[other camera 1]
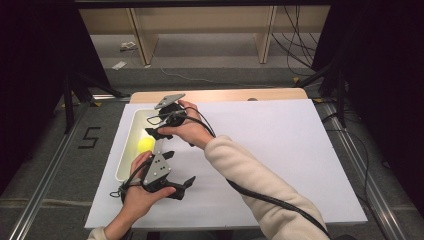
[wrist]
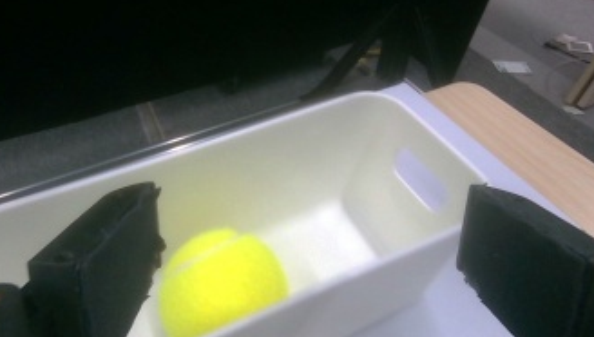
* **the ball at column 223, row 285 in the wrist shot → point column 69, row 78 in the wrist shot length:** 102.4 centimetres
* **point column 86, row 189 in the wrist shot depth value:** 17.6 centimetres
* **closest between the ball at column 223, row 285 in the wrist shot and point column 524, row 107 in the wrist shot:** The ball at column 223, row 285 in the wrist shot
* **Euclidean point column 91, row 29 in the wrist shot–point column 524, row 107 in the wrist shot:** 143.2 centimetres
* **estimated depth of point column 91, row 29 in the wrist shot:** 93.1 centimetres
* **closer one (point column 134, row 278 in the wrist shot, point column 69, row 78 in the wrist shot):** Point column 134, row 278 in the wrist shot
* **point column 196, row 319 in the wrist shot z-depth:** 17.9 centimetres
